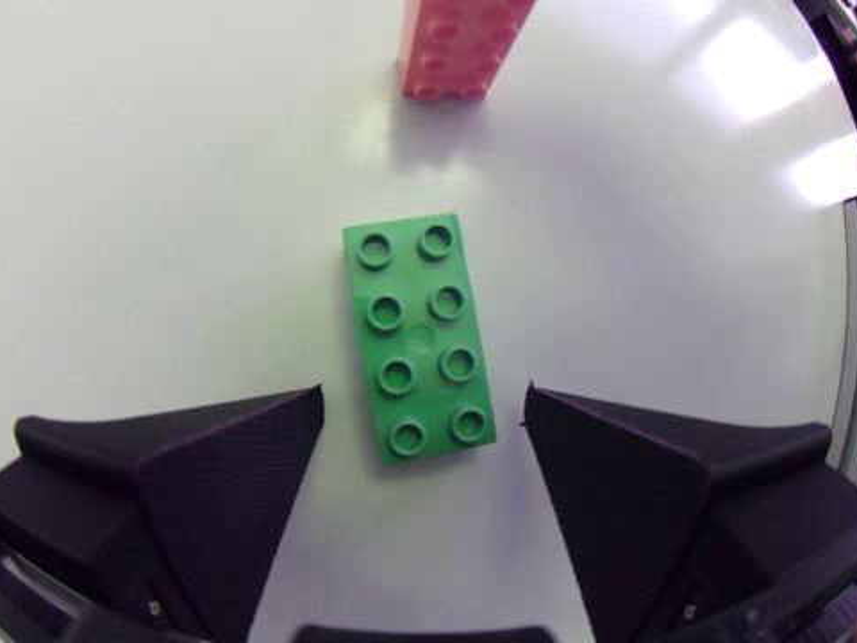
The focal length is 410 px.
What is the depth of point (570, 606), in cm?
11.7
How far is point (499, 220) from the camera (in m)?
0.13
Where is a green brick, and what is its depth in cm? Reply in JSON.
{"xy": [413, 300], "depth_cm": 10.3}
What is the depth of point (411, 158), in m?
0.13
